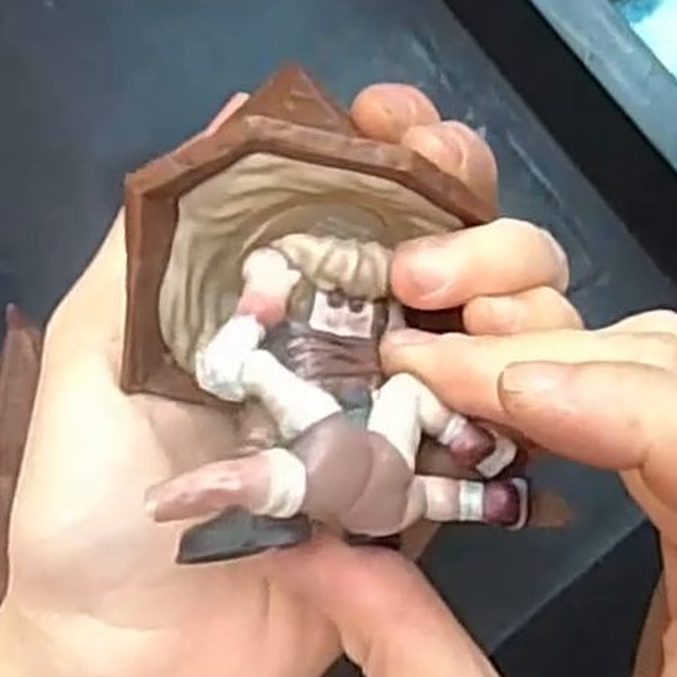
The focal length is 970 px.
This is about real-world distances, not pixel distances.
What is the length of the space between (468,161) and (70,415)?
83 mm

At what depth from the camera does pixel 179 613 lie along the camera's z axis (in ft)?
0.595

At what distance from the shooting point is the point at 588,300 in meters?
0.333

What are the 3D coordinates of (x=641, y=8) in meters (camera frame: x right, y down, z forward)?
(0.110, -0.120, 0.330)

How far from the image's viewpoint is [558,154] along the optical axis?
329 mm

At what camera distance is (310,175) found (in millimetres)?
163

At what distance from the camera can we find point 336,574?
0.171 metres

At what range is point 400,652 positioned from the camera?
16.9 centimetres

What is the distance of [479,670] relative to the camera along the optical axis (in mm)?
167

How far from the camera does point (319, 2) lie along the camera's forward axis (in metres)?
0.342

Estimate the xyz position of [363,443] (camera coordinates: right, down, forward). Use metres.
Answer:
(0.005, 0.015, 0.155)

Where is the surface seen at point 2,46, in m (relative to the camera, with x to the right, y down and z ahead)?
(-0.117, -0.104, 0.356)

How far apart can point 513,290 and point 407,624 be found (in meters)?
0.058

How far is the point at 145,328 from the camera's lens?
0.590 feet
